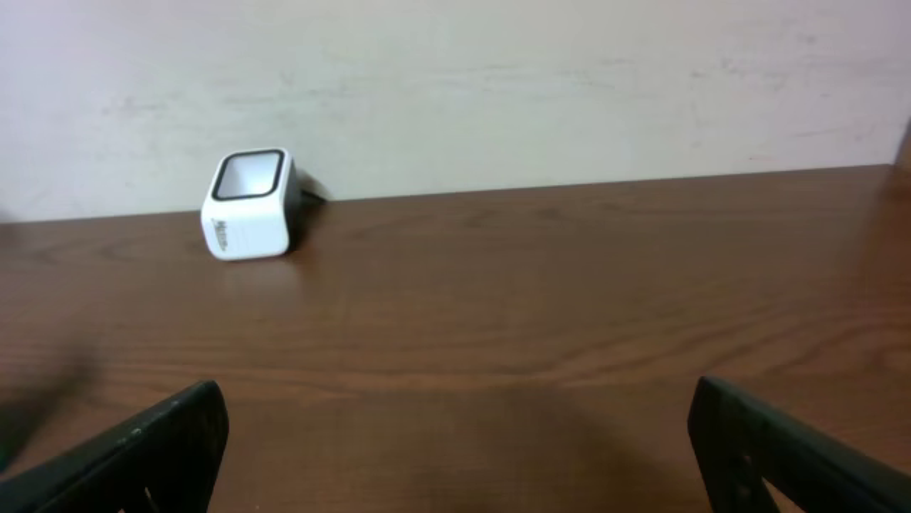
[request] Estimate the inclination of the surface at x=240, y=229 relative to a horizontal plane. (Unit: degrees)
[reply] 89
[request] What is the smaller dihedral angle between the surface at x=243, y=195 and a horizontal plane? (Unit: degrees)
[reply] 12
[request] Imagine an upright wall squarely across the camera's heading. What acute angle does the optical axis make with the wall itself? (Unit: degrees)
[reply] 59
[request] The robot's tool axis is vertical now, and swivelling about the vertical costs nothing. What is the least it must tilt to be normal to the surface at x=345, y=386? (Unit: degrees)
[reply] 0
